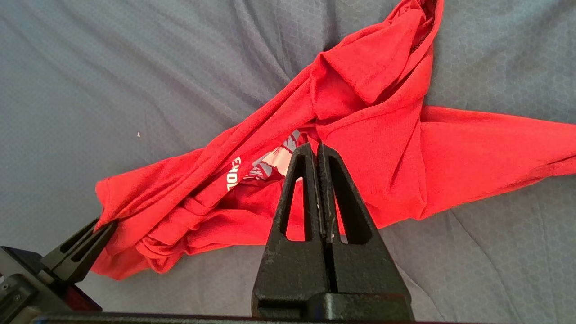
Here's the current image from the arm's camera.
What's the additional depth of the spot at (123,141) compared with the spot at (549,24)? Round it.
12 centimetres
what is distance of the spot at (84,219) to the camera
Round it.
40 centimetres
The spot at (530,198) is how far from the camera? Round it.
26 centimetres
Give me the range from the camera to the spot at (437,276). Round it.
28 centimetres
